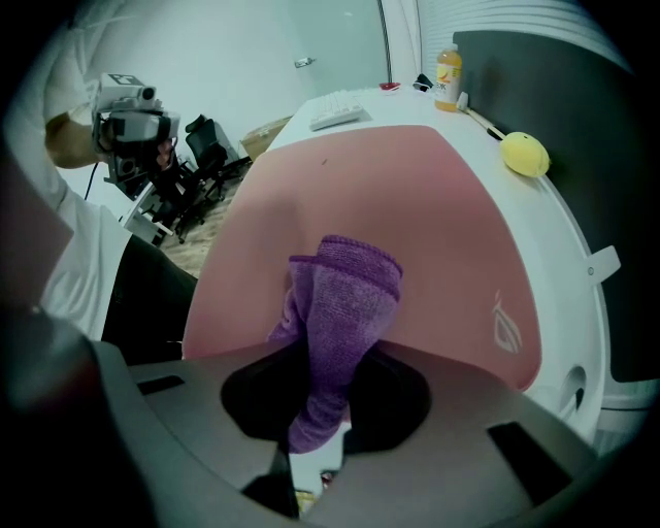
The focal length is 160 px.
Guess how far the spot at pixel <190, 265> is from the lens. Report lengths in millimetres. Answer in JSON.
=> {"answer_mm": 1346}
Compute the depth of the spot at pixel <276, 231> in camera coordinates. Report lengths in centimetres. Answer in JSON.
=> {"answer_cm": 18.6}
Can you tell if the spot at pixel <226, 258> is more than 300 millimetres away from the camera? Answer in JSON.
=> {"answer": false}
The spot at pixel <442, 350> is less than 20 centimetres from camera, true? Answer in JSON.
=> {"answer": true}
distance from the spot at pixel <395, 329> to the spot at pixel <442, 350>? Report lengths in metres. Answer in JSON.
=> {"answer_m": 0.042}
